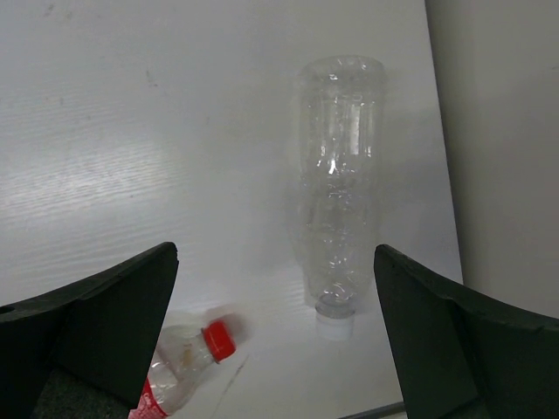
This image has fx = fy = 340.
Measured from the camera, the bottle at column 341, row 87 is 28.1 centimetres away.
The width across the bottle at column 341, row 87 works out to 6.9 centimetres.
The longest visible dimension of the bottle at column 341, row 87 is 22.7 centimetres.
